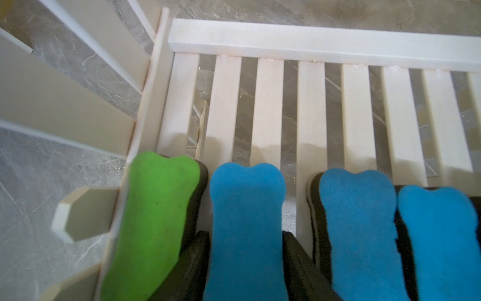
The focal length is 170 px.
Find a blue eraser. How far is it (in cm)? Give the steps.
Pixel: (247, 198)
Edges: (212, 231), (281, 231)
Apparent size = 281 - 212 = 69 px
True size ≈ 3.5 cm
Depth = focal length · true size / apparent size = 170 · 3.5 / 69 = 8.6 cm
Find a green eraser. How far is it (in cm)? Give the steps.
Pixel: (158, 208)
Edges: (121, 223), (182, 237)
Apparent size = √((182 - 121)² + (237 - 223)²) = 63 px
True size ≈ 3.2 cm
Depth = focal length · true size / apparent size = 170 · 3.2 / 63 = 8.6 cm
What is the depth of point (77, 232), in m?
0.070
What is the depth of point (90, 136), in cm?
8.0
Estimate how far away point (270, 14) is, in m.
0.304
